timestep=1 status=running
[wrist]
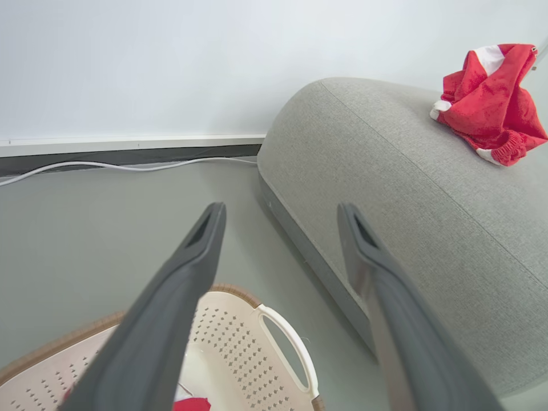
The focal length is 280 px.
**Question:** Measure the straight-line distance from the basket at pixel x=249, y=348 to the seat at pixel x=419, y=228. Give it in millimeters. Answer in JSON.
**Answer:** {"result_mm": 248}

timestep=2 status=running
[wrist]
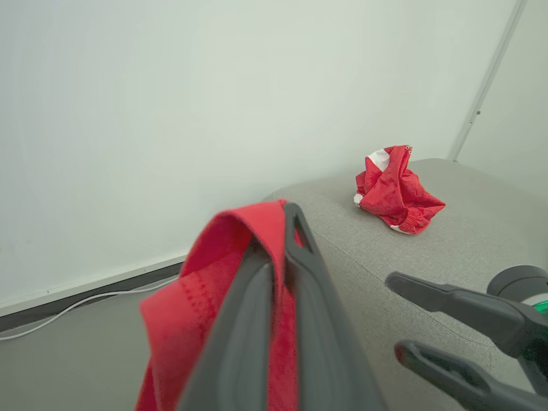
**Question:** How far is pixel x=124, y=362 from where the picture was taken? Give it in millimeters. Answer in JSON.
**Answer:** {"result_mm": 516}

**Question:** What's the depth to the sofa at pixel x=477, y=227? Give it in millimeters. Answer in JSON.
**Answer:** {"result_mm": 558}

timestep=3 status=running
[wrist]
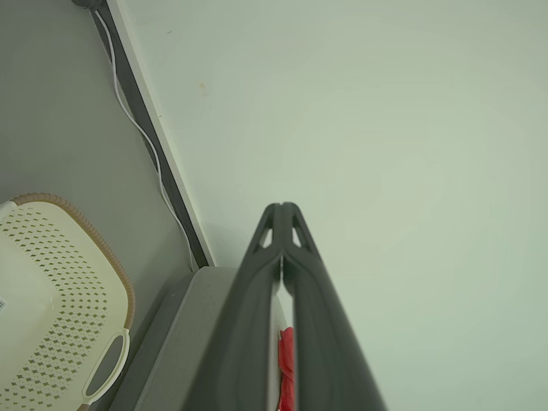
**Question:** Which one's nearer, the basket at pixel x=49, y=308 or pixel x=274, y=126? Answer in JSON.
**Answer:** {"result": "basket at pixel x=49, y=308"}

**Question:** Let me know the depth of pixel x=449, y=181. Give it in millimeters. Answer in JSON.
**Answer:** {"result_mm": 619}

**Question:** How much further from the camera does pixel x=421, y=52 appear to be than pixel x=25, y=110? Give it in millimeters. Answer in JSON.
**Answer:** {"result_mm": 68}

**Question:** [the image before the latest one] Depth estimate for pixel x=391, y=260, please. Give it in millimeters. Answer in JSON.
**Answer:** {"result_mm": 443}

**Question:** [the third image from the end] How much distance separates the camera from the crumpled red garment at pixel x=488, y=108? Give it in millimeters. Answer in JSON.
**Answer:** {"result_mm": 356}

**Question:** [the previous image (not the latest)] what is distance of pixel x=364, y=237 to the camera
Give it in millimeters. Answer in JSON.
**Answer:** {"result_mm": 484}

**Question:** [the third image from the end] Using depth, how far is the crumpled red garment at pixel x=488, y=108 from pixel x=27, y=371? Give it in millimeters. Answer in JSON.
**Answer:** {"result_mm": 551}

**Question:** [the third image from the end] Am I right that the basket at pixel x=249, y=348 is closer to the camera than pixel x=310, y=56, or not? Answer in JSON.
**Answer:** {"result": true}

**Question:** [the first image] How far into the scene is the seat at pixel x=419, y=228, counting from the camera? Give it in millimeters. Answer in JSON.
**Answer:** {"result_mm": 332}

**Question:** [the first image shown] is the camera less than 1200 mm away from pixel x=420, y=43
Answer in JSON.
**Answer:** {"result": true}

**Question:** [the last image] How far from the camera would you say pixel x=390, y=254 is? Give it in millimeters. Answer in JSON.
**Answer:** {"result_mm": 757}

